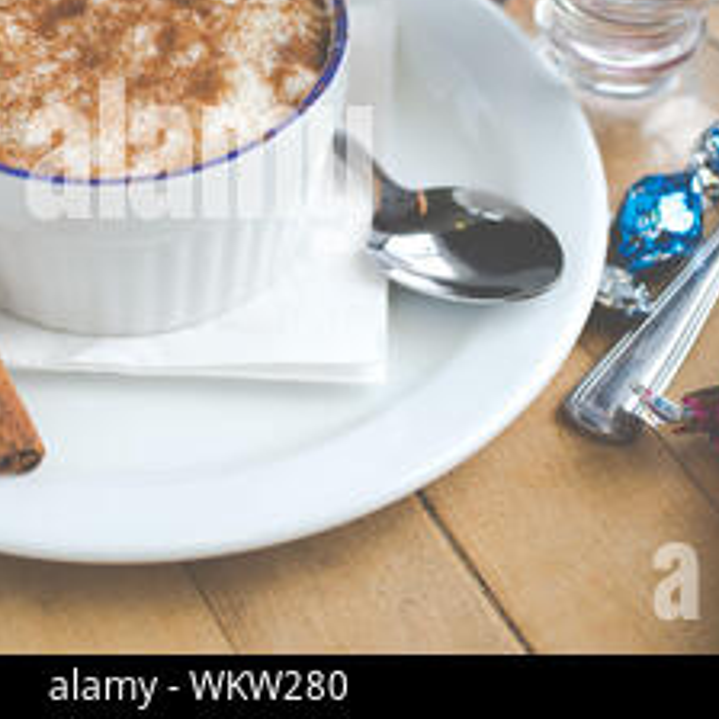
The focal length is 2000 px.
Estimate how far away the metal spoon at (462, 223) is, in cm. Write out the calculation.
Edges: (336, 154), (563, 249)
True size parallel to the image plane ≈ 5.2 cm
Size in pixels = √((563 − 336)² + (249 − 154)²) = 246 px
Depth = focal length × true size / size in pixels = 2000 × 5.2 / 246 = 42.3 cm
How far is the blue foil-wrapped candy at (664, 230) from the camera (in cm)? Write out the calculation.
Edges: (658, 173), (658, 270)
True size parallel to the image plane ≈ 2.1 cm
Size in pixels = 270 − 173 = 97 px
Depth = focal length × true size / size in pixels = 2000 × 2.1 / 97 = 43.3 cm
